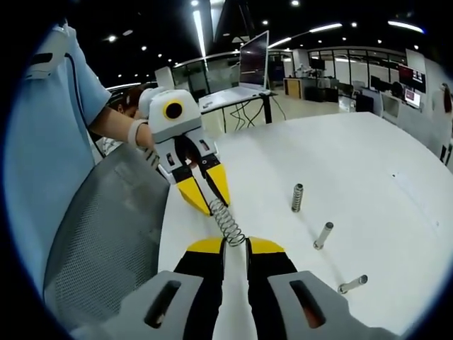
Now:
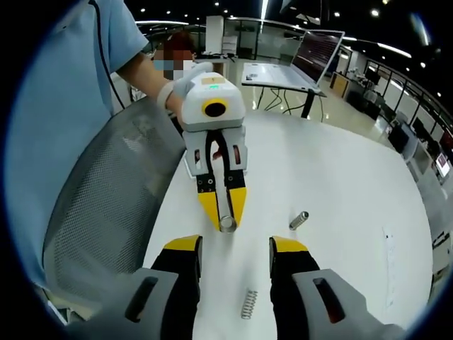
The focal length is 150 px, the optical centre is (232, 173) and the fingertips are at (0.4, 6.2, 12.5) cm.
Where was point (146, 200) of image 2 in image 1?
[146, 244]
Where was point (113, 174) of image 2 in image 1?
[108, 219]
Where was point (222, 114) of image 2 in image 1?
[181, 113]
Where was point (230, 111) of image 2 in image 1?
[186, 109]
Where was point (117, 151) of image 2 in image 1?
[107, 196]
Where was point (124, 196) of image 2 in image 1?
[122, 239]
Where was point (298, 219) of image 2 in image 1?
[295, 195]
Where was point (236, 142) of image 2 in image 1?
[201, 137]
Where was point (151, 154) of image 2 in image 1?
[140, 198]
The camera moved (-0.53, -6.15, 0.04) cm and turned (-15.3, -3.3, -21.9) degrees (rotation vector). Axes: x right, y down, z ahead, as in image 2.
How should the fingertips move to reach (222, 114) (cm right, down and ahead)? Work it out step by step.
Match in image 1: (181, 113)
Lens distortion: small
With the camera's turn undone = (181, 113) rotated by (15.3, 3.3, 21.9) degrees = (221, 45)
Disparity in y = 45 - 114 = -69 px
Pixels from centre = 45 - 173 = -128 px
Depth = (focal length × move down - pixels from centre × move ahead) / disparity = (150 × (-6.15) - (-128) × 0.04) / (-69) = (-922.5 - (-5.12)) / (-69) = -917.38 / (-69) = 13.3 cm
Right of the camera ≈ -0.9 cm
Down from the camera ≈ -5.5 cm
From the fingertips = (right, down, depth) - fingertips = (-0.9, -5.5, 13.3) - (0.4, 6.2, 12.5) = (-1.3, -11.7, 0.8) cm
Is that point where the fingertips would close? no
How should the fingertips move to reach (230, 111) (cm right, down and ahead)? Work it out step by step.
Match in image 1: (186, 109)
Lens distortion: small
With the camera's turn undone = (186, 109) rotated by (15.3, 3.3, 21.9) degrees = (228, 42)
Disparity in y = 42 - 111 = -69 px
Pixels from centre = 42 - 173 = -131 px
Depth = (focal length × move down - pixels from centre × move ahead) / disparity = (150 × (-6.15) - (-131) × 0.04) / (-69) = (-922.5 - (-5.24)) / (-69) = -917.26 / (-69) = 13.3 cm
Right of the camera ≈ -0.2 cm
Down from the camera ≈ -5.8 cm
From the fingertips = (right, down, depth) - fingertips = (-0.2, -5.8, 13.3) - (0.4, 6.2, 12.5) = (-0.6, -12.0, 0.8) cm
Is that point where the fingertips would close? no
